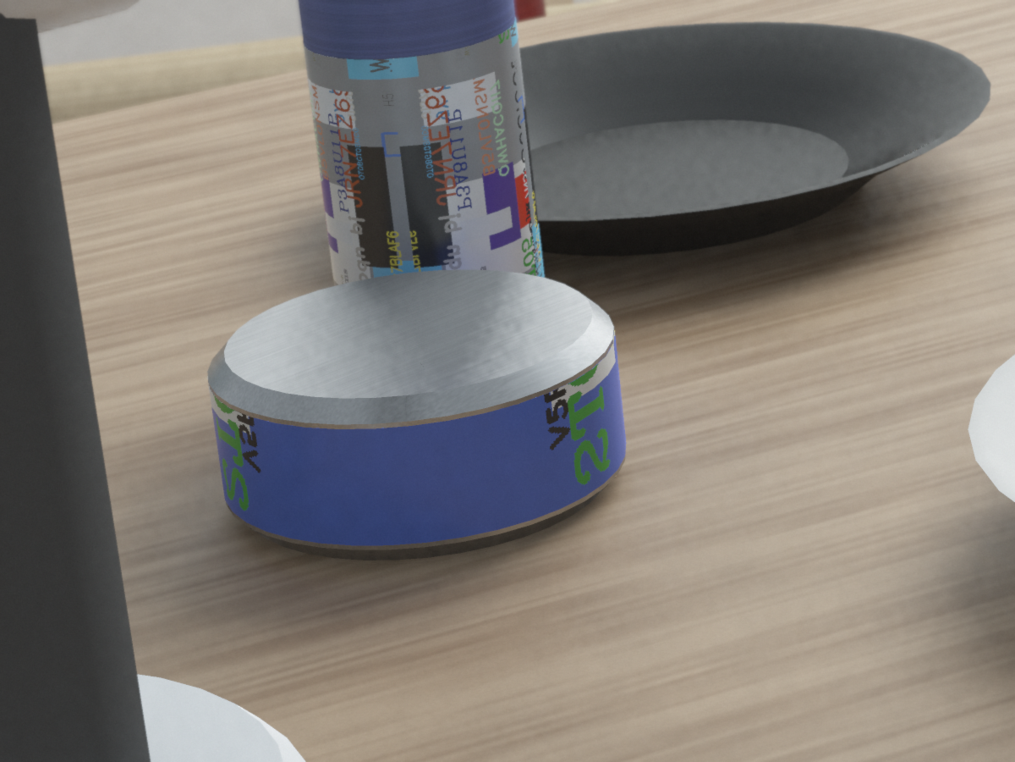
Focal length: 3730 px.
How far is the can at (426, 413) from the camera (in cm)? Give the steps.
Real size ~ 8.4 cm
Endpoints: (216, 443), (620, 386)
Size in the image = sqrt((620 - 216)**2 + (443 - 386)**2) = 408 px
Distance from the camera = focal length * real size / size in the image = 3730 * 8.4 / 408 = 76.8 cm
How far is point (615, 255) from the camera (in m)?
0.916
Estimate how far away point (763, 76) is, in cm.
101.1
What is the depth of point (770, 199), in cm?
87.8
